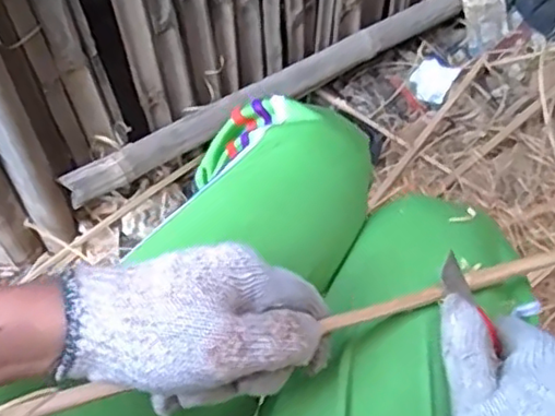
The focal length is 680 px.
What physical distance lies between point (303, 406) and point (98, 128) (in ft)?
1.859

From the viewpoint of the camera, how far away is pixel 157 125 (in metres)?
0.949

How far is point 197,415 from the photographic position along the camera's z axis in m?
0.456

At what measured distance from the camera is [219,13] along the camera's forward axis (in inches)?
35.21

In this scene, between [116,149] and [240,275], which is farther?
[116,149]

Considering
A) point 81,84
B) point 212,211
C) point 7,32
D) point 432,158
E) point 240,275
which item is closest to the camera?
point 240,275

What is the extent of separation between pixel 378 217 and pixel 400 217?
0.019m

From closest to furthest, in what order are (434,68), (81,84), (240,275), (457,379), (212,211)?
1. (240,275)
2. (457,379)
3. (212,211)
4. (81,84)
5. (434,68)

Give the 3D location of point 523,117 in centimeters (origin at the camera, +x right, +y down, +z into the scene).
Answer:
(37.6, -13.7, 104.7)

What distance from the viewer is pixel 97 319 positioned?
1.069 ft

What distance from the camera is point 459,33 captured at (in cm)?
118.7

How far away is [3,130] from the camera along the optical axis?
76.4cm

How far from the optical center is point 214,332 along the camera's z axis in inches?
13.16

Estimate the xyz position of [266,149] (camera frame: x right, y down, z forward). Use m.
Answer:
(-0.008, -0.041, 0.480)

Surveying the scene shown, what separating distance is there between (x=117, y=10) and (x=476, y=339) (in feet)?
1.946

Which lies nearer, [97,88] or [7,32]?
[7,32]

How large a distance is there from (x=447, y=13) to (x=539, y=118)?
22.5cm

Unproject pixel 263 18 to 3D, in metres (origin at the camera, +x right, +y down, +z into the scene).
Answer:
(-0.018, -0.256, 0.933)

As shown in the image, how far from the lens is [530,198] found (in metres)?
0.948

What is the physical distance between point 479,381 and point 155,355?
186 millimetres

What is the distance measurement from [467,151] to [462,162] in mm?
31

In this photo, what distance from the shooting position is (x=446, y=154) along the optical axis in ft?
3.330

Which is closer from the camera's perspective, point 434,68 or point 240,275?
point 240,275
